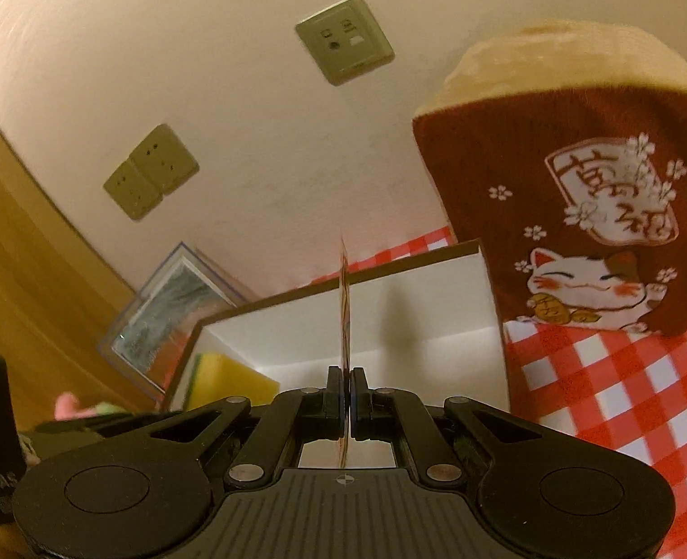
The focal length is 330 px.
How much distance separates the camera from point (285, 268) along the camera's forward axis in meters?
0.537

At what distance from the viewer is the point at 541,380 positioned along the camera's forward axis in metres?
0.251

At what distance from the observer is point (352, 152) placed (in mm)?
407

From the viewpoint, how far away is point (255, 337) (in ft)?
1.288

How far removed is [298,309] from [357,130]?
0.228 meters

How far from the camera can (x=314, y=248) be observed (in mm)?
511

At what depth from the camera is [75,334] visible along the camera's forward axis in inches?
16.69

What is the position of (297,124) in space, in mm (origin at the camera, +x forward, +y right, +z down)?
(384, -57, -192)

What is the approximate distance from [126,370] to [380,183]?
1.501 ft

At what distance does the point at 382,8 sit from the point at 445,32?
76 millimetres

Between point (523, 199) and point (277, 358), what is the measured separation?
0.338 metres

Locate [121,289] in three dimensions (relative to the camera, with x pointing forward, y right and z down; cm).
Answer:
(54.9, -42.8, 1.5)

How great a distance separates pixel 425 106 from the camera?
205 millimetres

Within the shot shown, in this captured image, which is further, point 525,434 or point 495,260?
point 495,260

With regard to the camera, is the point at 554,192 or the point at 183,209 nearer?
the point at 554,192

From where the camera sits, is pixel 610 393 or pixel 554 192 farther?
pixel 610 393

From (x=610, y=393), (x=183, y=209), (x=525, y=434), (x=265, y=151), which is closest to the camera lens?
(x=525, y=434)

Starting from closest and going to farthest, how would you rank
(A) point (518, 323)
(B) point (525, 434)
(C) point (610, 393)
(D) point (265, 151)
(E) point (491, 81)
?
(B) point (525, 434), (E) point (491, 81), (C) point (610, 393), (A) point (518, 323), (D) point (265, 151)

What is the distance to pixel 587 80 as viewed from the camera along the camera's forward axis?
0.121 metres

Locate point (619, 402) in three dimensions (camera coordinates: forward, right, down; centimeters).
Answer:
(19.4, 22.8, 9.8)

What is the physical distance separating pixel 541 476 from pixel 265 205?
463 mm

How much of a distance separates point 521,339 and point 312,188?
0.319 metres

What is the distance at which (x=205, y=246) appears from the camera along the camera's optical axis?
1.681ft
